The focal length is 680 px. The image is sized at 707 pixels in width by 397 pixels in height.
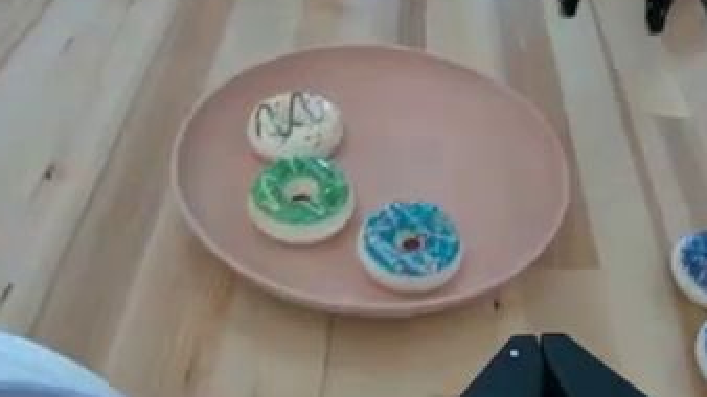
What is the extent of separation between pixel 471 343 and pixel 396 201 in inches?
3.49

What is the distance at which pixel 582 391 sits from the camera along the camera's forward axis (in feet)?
0.255

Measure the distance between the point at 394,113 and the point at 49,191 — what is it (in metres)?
0.181

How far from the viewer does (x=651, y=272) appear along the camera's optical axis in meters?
0.329

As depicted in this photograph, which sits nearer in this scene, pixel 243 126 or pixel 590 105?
pixel 243 126

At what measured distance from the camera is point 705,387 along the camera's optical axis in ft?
0.916

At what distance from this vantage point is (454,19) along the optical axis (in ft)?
1.632

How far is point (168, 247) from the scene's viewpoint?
1.111 feet

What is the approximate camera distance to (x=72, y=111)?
1.341ft

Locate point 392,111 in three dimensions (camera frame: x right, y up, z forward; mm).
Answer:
(24, 50, 402)

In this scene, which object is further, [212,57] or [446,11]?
[446,11]

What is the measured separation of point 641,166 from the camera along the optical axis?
389mm

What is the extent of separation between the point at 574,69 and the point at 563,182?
15.2 centimetres

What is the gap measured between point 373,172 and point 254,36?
6.08 inches

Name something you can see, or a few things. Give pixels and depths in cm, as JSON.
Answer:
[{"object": "blue donut", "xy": [408, 243], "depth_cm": 32.2}]

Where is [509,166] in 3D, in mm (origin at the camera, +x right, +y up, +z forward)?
(86, 18, 368)

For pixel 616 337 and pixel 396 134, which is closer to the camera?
pixel 616 337

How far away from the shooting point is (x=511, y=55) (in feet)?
1.534
